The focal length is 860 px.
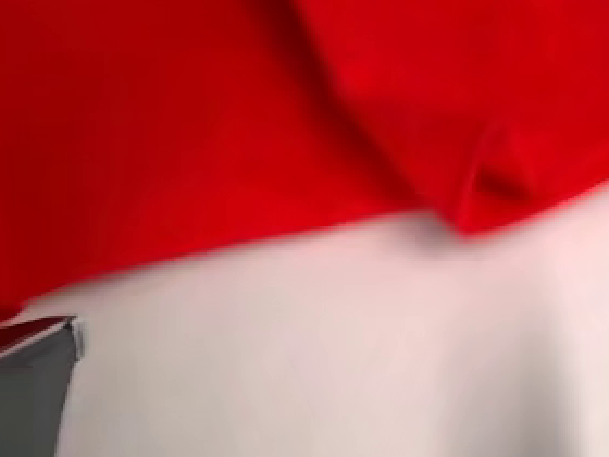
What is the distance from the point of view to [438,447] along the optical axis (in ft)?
0.377

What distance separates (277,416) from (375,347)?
1.7 cm

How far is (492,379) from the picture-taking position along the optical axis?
12.0 cm

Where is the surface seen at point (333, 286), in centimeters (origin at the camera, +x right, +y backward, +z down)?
(0.4, -12.4, 0.8)

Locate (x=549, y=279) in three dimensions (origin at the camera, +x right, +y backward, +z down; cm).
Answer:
(3.7, -12.9, 0.8)

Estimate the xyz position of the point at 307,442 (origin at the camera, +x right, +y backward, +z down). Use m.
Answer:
(0.001, -0.114, 0.029)

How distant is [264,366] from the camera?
11.7 centimetres

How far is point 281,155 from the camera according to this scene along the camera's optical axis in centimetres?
13.1

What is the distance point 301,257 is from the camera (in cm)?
12.5

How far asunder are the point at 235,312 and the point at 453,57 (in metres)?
0.057

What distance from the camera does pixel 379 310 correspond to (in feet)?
0.403

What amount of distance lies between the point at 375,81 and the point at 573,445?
62 millimetres

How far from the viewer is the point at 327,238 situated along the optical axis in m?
0.127

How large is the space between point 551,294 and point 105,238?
66 mm

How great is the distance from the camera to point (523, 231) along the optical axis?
133 mm

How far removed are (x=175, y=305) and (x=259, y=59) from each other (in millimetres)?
43

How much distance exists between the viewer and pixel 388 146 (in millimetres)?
131

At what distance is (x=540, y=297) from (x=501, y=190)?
0.69 inches
